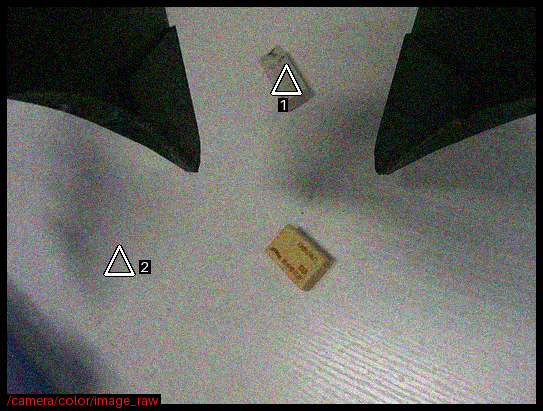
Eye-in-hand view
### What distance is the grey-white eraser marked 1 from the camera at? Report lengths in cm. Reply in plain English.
Around 23.0 cm.

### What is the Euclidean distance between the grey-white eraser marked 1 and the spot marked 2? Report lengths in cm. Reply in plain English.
Estimated: 19.2 cm.

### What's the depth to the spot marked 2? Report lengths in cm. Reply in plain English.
The camera is 26.1 cm from the spot marked 2.

